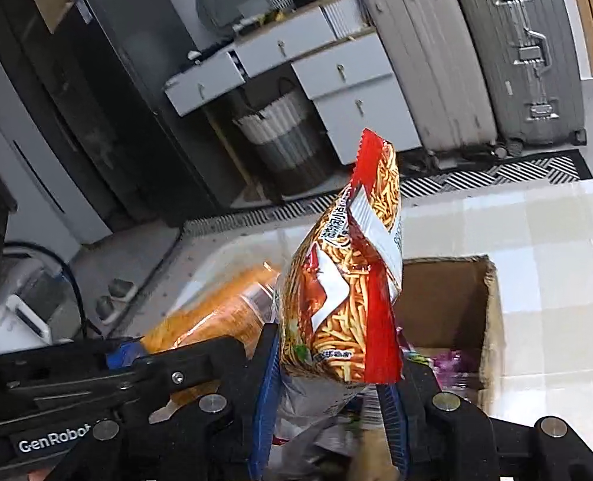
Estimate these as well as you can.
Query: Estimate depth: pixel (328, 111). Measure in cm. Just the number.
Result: 166.7
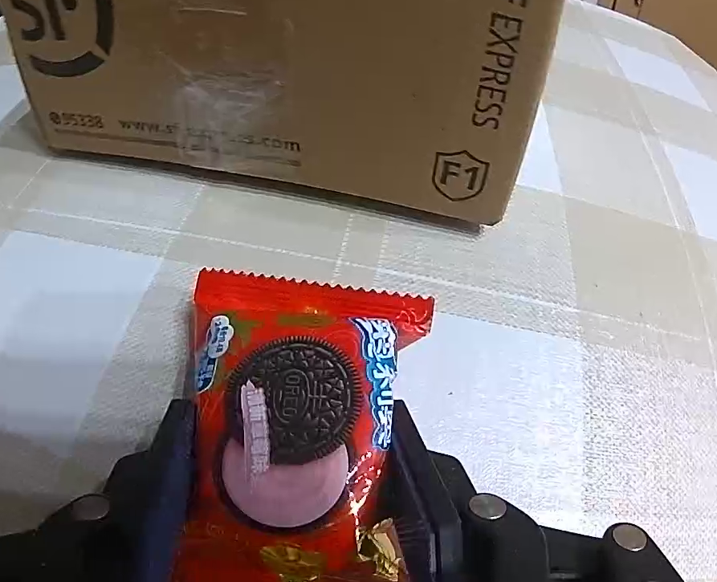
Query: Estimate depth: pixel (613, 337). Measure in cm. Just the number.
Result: 18.7
